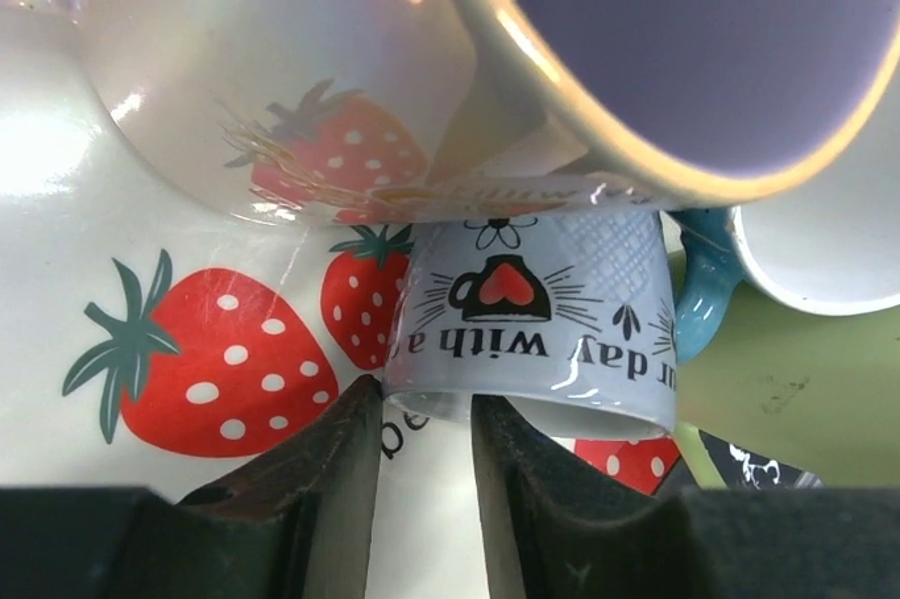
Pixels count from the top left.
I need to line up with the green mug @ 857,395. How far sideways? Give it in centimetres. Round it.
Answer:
Right 11 cm
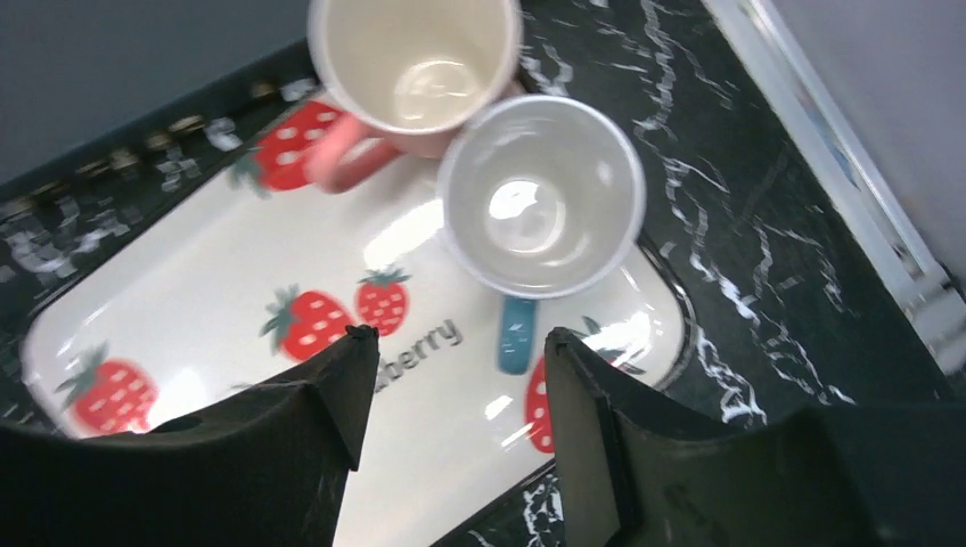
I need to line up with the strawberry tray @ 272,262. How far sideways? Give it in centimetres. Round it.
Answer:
Left 12 cm
